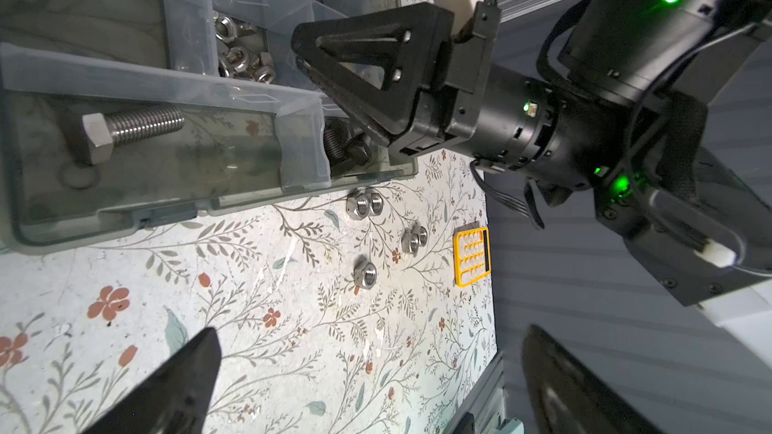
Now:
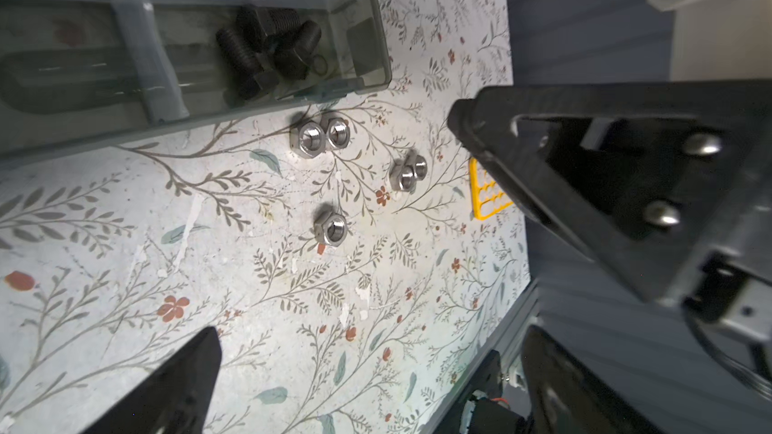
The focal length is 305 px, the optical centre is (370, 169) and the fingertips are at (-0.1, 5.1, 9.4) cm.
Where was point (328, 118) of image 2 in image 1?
[371, 193]
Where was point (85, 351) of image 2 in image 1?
[224, 338]
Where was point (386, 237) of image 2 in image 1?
[396, 289]
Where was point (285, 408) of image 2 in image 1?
[323, 421]
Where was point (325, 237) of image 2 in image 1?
[363, 280]
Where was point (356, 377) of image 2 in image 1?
[370, 409]
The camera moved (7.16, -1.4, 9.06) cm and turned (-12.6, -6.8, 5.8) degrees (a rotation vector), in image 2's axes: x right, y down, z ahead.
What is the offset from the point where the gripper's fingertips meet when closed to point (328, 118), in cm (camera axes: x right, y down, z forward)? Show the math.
Same point in image 1: (371, 193)
Lens distortion: small
Without the rotation = (371, 193) rotated by (12.6, 6.8, -5.8) degrees = (407, 123)
Parallax in x = 407 - 328 = 79 px
Pixels from centre = 407 - 370 = 37 px
Depth = (focal length * move right - pixels from centre * move ahead) / parallax = (305 * 7.16 - 37 * 9.06) / 79 = (2183.8 - 335.22) / 79 = 1848.58 / 79 = 23.4 cm
Right of the camera: about -3.2 cm
Down from the camera: about -3.6 cm
From the fingertips = (right, down, depth) - fingertips = (-3.2, -3.6, 23.4) - (-0.1, 5.1, 9.4) = (-3.1, -8.7, 14.0) cm
Between the fingers? no
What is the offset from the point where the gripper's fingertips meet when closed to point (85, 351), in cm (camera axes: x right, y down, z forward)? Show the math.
Same point in image 1: (224, 338)
Lens distortion: small
Without the rotation = (224, 338) rotated by (12.6, 6.8, -5.8) degrees = (289, 264)
Parallax in x = 289 - 85 = 204 px
Pixels from centre = 289 - 370 = -81 px
Depth = (focal length * move right - pixels from centre * move ahead) / parallax = (305 * 7.16 - (-81) * 9.06) / 204 = (2183.8 - (-733.86)) / 204 = 2917.66 / 204 = 14.3 cm
Right of the camera: about -13.4 cm
Down from the camera: about 8.0 cm
From the fingertips = (right, down, depth) - fingertips = (-13.4, 8.0, 14.3) - (-0.1, 5.1, 9.4) = (-13.3, 2.9, 4.9) cm
Between the fingers? no
